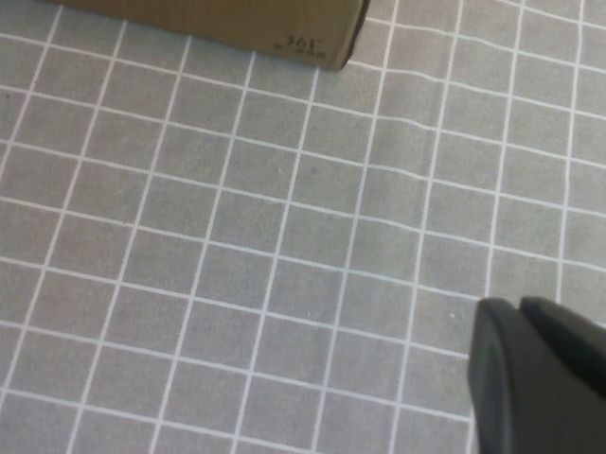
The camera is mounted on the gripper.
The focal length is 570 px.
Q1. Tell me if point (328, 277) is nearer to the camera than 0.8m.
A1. yes

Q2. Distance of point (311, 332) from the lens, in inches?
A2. 14.6

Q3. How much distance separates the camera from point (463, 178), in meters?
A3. 0.408

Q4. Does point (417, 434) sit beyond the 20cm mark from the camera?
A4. yes

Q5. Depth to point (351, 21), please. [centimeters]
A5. 35.6

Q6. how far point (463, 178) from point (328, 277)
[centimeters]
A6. 12.3

